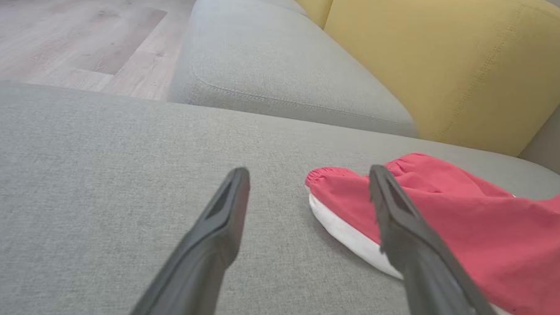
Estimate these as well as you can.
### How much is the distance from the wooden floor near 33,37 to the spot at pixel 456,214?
Straight line: 1.670 m.

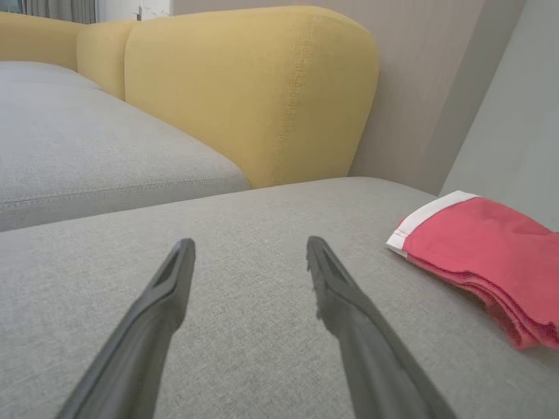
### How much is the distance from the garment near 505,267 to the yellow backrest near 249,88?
Straight line: 0.575 m.

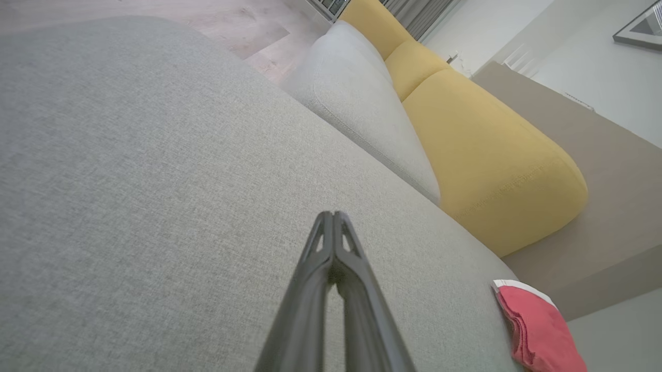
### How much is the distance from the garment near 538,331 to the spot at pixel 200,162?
Straight line: 0.500 m.

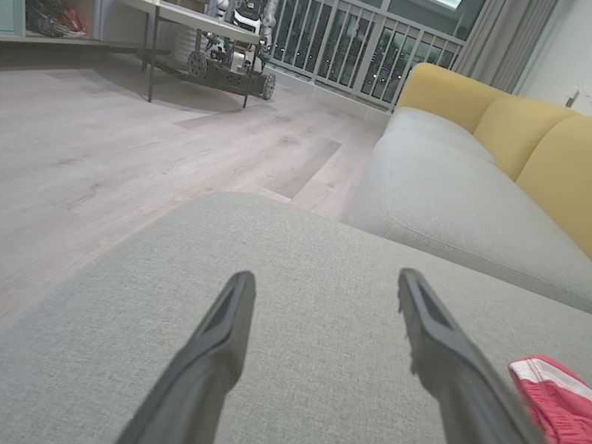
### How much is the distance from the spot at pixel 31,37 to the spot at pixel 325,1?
Straight line: 2.853 m.

